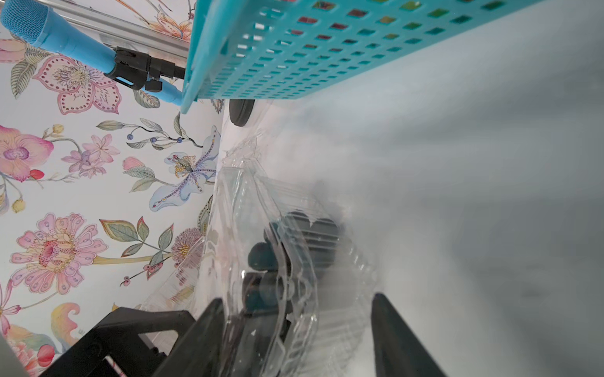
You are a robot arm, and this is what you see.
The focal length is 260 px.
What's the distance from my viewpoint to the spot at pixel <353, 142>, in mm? Approximately 174 millimetres
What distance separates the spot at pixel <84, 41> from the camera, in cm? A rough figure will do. Approximately 32 centimetres
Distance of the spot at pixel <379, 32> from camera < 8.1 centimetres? No
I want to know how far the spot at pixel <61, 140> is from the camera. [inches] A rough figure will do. Approximately 20 inches
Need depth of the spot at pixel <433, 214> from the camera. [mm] Approximately 121 millimetres
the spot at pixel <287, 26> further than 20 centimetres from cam No
